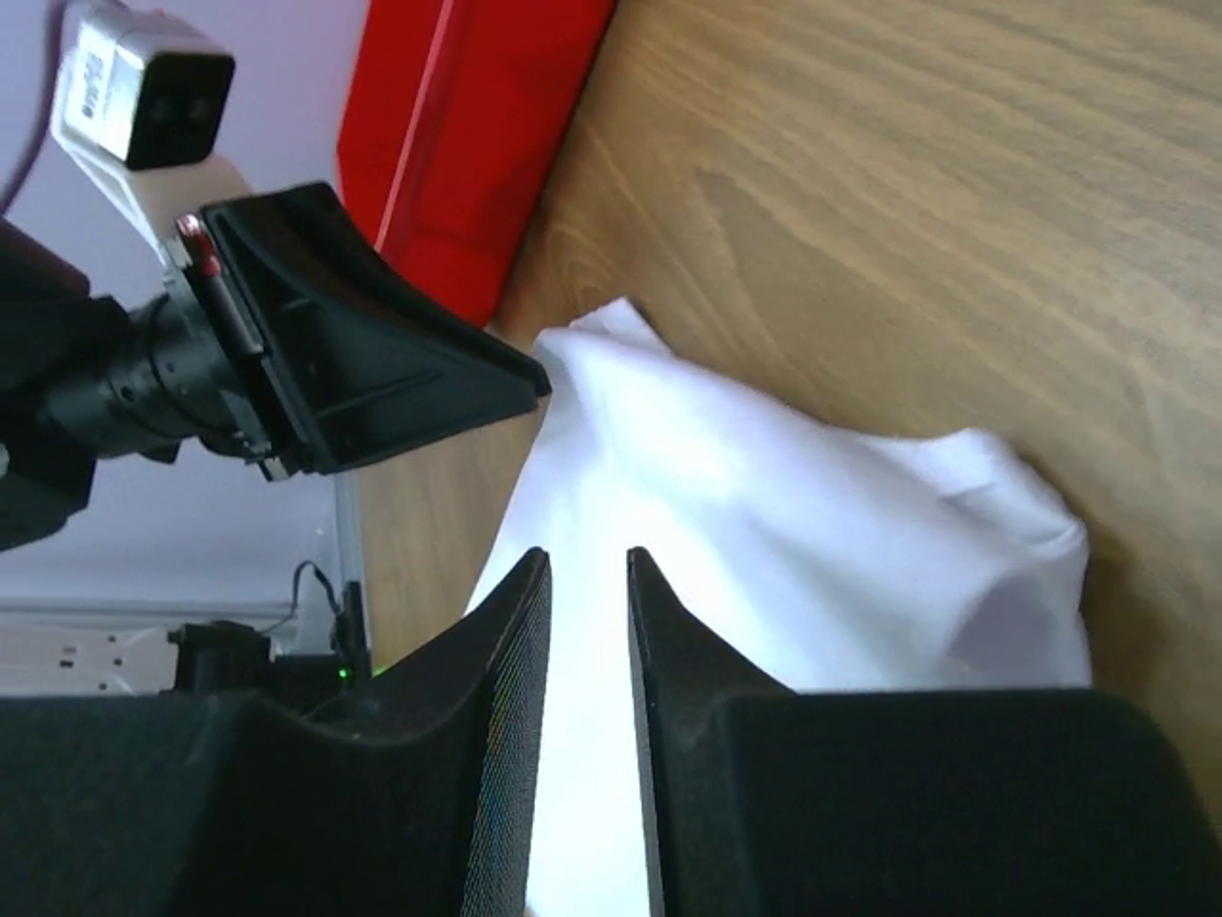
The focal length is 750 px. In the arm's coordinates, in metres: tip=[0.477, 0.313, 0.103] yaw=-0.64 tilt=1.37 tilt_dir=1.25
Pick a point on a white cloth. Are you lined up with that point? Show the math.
White cloth: pixel (860, 562)
Going straight down, the gripper lands at: (861, 591)
Offset right in the image ≈ 0.025 m
Offset up in the image ≈ 0.000 m
Image right, in the arm's axes = (cos(yaw), sin(yaw)) = (cos(-0.64), sin(-0.64)) = (0.802, -0.597)
Image up, in the arm's axes = (-sin(yaw), cos(yaw)) = (0.597, 0.802)
Move = offset right · image right + offset up · image up = 0.025 · (0.802, -0.597) + 0.000 · (0.597, 0.802) = (0.020, -0.015) m
Target = tip + move = (0.477, 0.313) + (0.020, -0.015) = (0.497, 0.298) m
Length of the move = √(0.020² + (-0.015)²) = 0.025 m
Lined up (within 0.02 m)? 0.025 ≥ 0.02, so no
